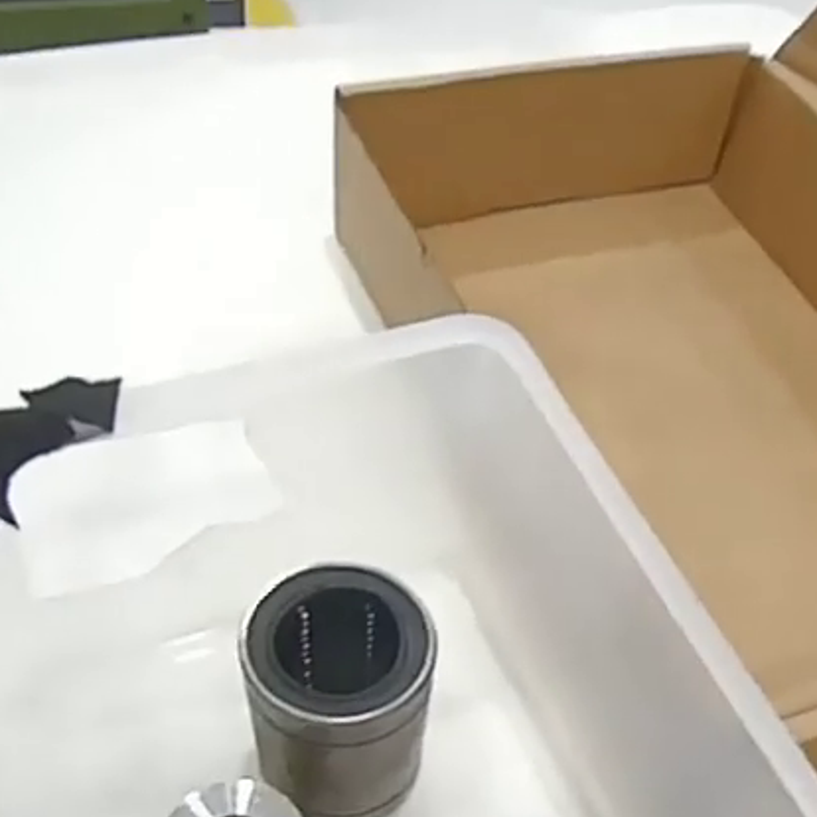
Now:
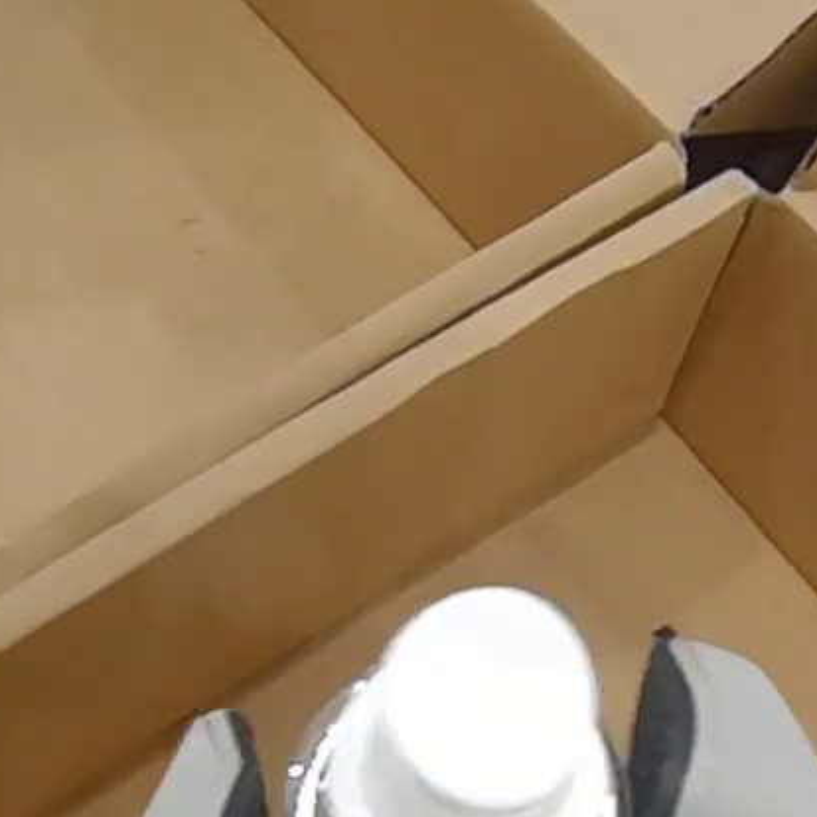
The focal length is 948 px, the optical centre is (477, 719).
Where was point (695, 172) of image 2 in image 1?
out of view
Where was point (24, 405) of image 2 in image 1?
[762, 583]
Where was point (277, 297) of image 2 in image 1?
out of view
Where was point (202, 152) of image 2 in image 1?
out of view
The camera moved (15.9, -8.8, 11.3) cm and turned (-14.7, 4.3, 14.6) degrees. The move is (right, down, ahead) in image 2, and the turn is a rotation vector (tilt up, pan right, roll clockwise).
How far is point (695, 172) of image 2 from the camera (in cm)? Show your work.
Same point in image 1: out of view, so can't triangulate
Depth by eye ≈ 17.0 cm
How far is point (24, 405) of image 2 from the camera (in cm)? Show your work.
Same point in image 1: (762, 583)
Lens distortion: small
Without the rotation = (762, 583) rotated by (14.7, -4.3, -14.6) degrees = (628, 262)
Disparity in x = 628 - 24 = 604 px
Pixels from centre = 628 - 477 = 151 px
Depth = (focal length * move right - pixels from centre * move ahead) / disparity = (948 * 15.9 - 151 * 11.3) / 604 = (15073.2 - 1706.3) / 604 = 13366.9 / 604 = 22.1 cm
